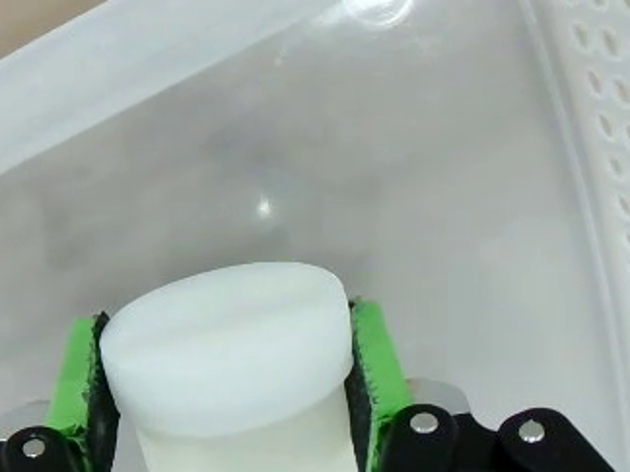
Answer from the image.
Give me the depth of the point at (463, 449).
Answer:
4.3 in
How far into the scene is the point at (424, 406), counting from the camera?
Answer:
4.6 in
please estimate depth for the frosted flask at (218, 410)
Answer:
5.1 in
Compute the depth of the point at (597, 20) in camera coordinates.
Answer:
5.6 in
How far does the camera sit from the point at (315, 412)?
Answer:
5.4 in
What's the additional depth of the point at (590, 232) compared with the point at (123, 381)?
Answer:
2.3 in
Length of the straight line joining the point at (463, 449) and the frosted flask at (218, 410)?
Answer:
1.9 in
